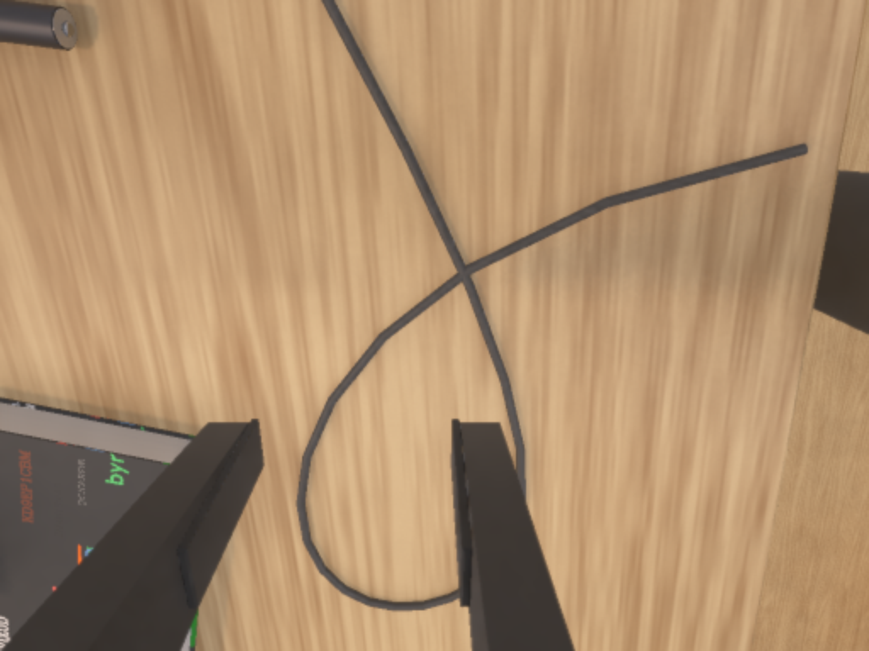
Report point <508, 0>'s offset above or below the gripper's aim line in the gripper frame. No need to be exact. up by 82 mm
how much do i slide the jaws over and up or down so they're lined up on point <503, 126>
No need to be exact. right by 34 mm and up by 51 mm
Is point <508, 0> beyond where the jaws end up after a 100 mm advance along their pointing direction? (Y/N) N
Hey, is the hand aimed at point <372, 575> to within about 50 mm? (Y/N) N
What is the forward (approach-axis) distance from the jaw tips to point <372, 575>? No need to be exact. approx. 76 mm
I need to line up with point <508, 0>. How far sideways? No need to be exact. right by 34 mm
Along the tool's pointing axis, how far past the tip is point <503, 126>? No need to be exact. approx. 81 mm
